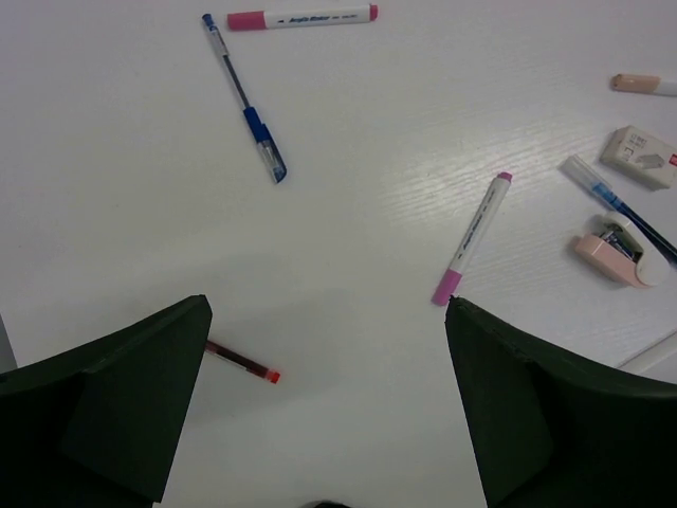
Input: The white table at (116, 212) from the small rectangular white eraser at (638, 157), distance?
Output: 0.435 meters.
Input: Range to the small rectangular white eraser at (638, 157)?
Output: 0.332 meters.
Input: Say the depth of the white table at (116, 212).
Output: 0.353 meters.
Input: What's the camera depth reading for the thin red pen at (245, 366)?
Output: 0.352 meters.
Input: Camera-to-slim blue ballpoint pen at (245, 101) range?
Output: 0.344 meters.
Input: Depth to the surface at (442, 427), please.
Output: 0.359 meters.
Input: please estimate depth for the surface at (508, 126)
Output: 0.346 meters.
